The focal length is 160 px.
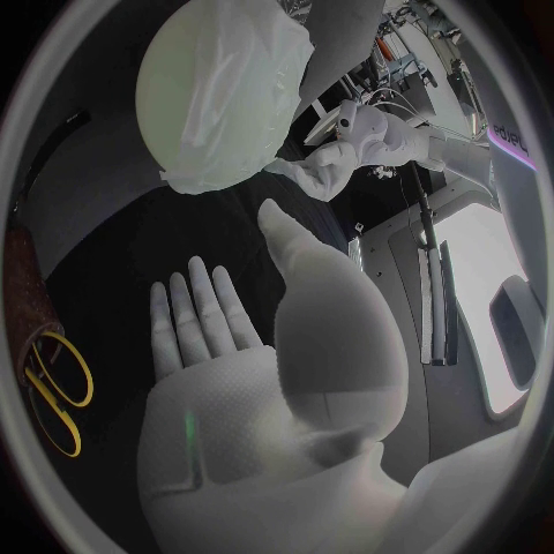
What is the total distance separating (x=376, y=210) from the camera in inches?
90.00

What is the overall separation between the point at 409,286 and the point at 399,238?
0.80 m

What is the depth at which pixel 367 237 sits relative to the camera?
8.049 ft

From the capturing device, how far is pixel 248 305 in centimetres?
79.3

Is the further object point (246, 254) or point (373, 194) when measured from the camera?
point (373, 194)

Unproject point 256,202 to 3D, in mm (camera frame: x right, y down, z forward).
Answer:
(-111, -416, 1039)

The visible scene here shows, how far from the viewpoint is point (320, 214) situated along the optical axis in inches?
79.59

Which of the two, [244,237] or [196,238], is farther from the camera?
[244,237]

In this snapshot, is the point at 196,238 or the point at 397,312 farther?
the point at 397,312

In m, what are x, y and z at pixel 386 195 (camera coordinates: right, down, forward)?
(1.915, -1.096, 2.074)

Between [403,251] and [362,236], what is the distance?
104.4 cm

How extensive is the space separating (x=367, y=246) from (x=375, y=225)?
1.504 ft

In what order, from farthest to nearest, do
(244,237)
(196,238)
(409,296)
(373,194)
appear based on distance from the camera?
1. (373,194)
2. (409,296)
3. (244,237)
4. (196,238)

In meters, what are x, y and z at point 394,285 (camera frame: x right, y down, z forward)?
(1.411, 0.084, 1.477)

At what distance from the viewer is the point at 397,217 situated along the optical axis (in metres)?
2.03

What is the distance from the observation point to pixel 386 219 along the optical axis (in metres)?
2.27

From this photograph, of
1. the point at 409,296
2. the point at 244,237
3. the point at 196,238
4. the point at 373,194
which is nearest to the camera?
the point at 196,238

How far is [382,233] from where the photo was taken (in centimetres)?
215.9

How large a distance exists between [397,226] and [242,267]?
2468mm

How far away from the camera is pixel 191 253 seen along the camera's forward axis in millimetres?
605

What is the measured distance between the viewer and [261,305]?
0.85 metres

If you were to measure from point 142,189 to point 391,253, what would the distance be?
245.6 cm

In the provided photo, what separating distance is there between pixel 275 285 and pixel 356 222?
2407 mm
